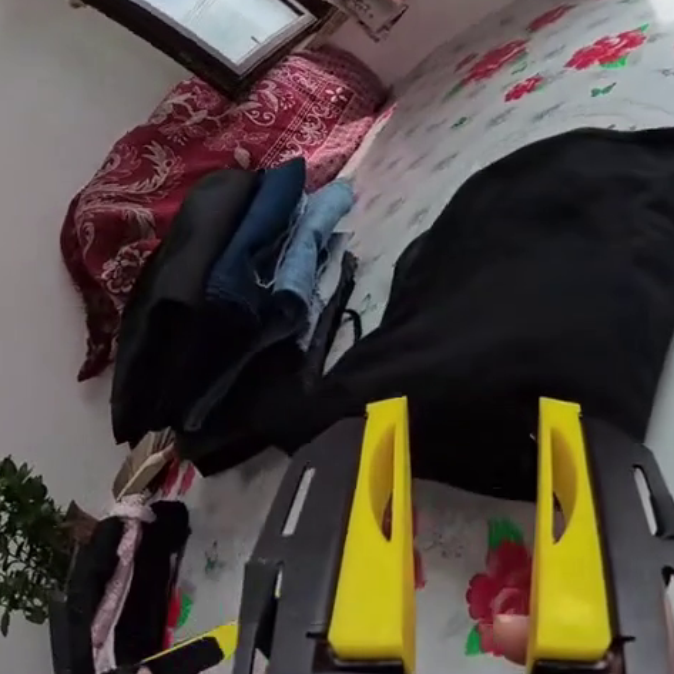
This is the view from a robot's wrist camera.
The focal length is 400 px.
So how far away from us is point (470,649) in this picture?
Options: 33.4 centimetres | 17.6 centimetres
17.6 centimetres
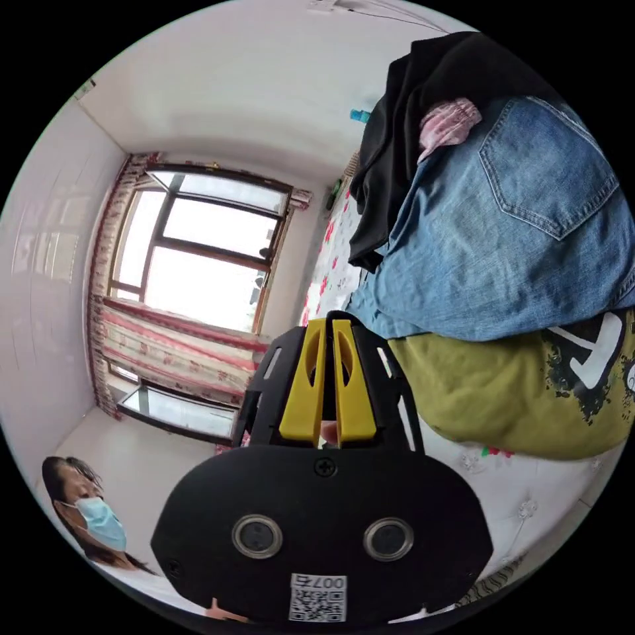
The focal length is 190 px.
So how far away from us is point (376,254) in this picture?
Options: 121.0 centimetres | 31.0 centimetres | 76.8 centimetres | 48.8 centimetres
48.8 centimetres
